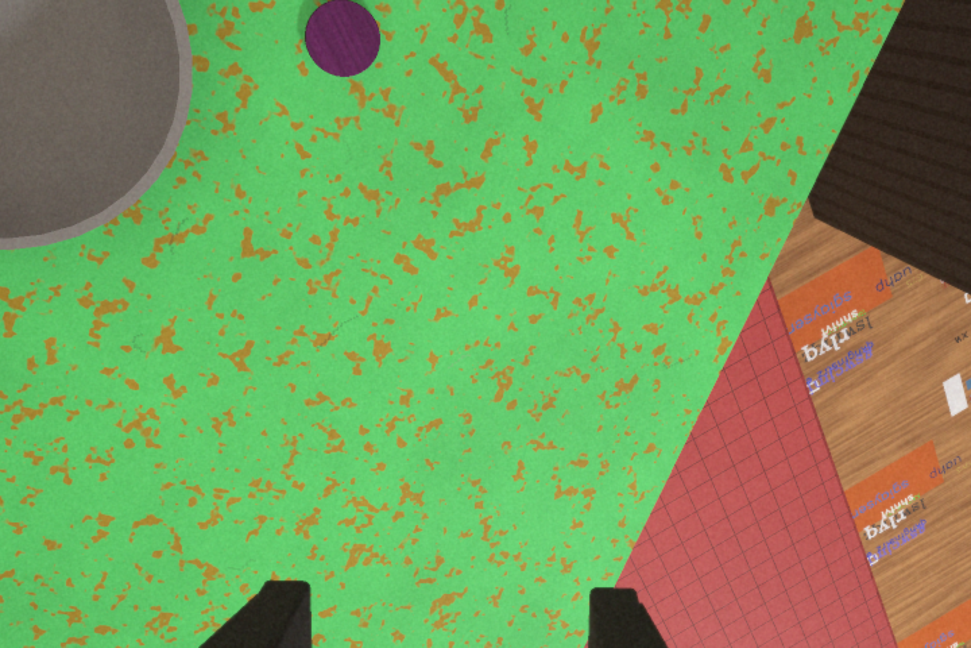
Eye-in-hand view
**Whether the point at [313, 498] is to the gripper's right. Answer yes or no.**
No.

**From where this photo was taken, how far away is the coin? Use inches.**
10.5 inches.

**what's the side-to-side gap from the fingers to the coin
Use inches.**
1.7 inches left.

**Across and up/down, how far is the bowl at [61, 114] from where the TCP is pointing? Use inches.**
4.5 inches left, 2.9 inches up.

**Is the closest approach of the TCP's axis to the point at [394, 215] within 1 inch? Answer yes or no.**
No.

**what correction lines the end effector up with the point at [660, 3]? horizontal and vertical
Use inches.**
1.9 inches right, 4.3 inches up.

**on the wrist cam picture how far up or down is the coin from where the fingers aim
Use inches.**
3.7 inches up.

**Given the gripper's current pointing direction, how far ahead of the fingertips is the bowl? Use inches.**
5.5 inches.

